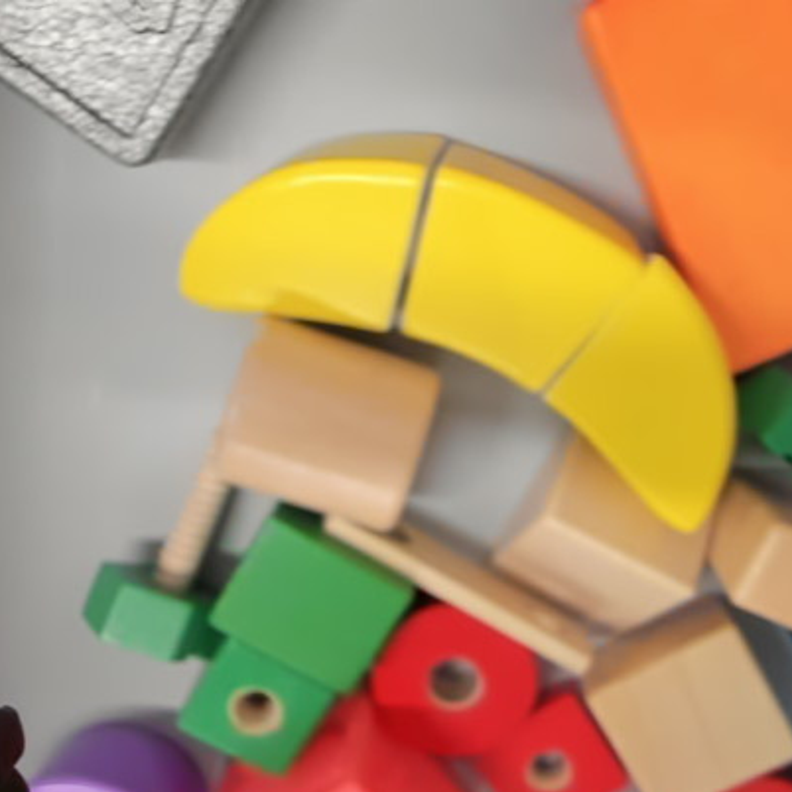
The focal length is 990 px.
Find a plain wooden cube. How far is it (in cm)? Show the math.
Pixel: (680, 698)
Edges: (645, 627), (726, 789)
Apparent span = √((726 - 645)² + (789 - 627)²) = 181 px
Real span ≈ 5.0 cm
Distance = focal length · real span / apparent span = 990 · 5.0 / 181 = 27.3 cm
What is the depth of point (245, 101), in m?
0.241
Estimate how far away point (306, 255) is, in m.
0.226
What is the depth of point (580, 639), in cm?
27.4
